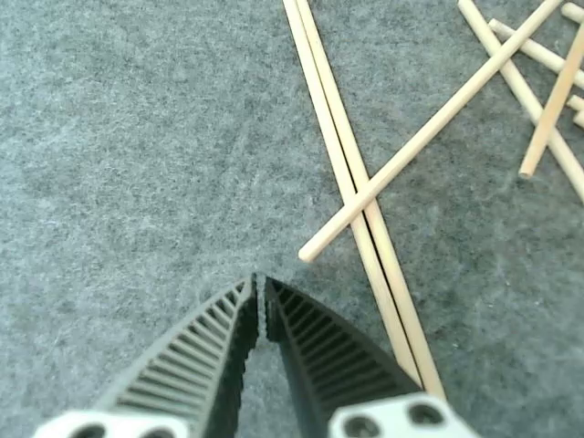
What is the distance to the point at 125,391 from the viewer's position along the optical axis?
0.267 ft

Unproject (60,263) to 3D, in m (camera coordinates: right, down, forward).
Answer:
(-0.085, 0.016, 0.153)

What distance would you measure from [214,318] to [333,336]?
0.03 meters

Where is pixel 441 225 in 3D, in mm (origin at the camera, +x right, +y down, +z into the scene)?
(58, 2, 158)

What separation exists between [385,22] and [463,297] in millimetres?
121

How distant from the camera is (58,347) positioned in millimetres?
146

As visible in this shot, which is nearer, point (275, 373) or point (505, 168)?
point (275, 373)

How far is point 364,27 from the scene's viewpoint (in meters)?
0.18

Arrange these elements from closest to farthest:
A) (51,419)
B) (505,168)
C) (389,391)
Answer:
(389,391), (51,419), (505,168)

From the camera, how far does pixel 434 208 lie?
0.16 meters

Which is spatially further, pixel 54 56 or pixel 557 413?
pixel 54 56

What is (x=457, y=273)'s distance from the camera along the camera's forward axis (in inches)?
6.05

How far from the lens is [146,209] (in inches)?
6.24

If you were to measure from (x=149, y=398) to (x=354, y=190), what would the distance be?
104mm

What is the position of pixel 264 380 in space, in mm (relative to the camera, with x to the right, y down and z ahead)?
(-9, 55, 141)

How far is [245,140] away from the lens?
166 millimetres

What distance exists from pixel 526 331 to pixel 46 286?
17.5 centimetres

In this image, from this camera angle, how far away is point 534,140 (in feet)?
0.54

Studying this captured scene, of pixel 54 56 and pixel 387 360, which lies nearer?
pixel 387 360

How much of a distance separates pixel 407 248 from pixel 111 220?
0.11 metres

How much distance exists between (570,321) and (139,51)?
0.20m

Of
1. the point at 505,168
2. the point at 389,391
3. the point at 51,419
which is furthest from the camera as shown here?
the point at 505,168

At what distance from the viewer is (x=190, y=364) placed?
0.09 m
